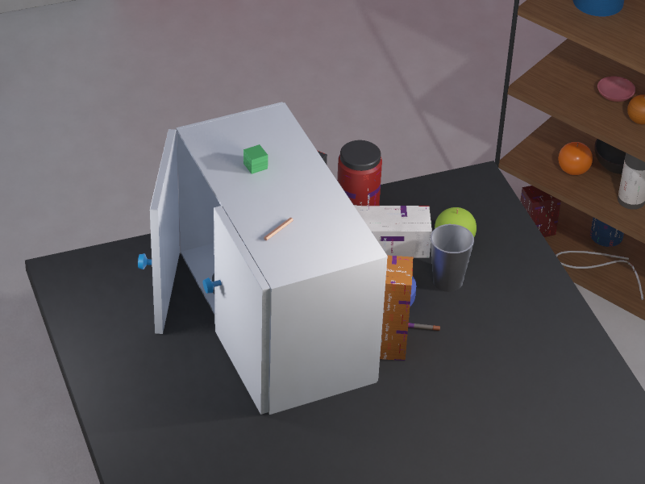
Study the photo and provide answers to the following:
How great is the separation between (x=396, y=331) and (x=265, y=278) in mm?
338

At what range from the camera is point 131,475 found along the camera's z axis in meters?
3.061

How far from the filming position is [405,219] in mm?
3449

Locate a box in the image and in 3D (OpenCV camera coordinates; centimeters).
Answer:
[396, 307], at (12.7, 11.3, 318.8)

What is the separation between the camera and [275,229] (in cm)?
306.5

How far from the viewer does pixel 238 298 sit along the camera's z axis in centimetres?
311.4

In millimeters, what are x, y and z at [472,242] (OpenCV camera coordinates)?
(272, 1, 3351)

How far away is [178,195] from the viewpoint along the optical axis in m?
3.367

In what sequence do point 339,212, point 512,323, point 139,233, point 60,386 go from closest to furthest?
point 339,212 < point 512,323 < point 60,386 < point 139,233

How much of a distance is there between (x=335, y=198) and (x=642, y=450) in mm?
672

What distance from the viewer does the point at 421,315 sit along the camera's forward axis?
3360 mm

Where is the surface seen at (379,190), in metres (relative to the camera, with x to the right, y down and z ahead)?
(0.108, -0.097, 3.525)

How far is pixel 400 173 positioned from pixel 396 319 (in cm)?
166.6

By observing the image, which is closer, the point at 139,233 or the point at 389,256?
the point at 389,256

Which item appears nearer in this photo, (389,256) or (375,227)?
(389,256)

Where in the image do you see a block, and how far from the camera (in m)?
(255, 159), 3.161 m

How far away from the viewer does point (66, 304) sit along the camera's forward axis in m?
3.353

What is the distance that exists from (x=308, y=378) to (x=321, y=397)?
6.2cm

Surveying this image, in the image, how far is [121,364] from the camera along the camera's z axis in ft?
10.654
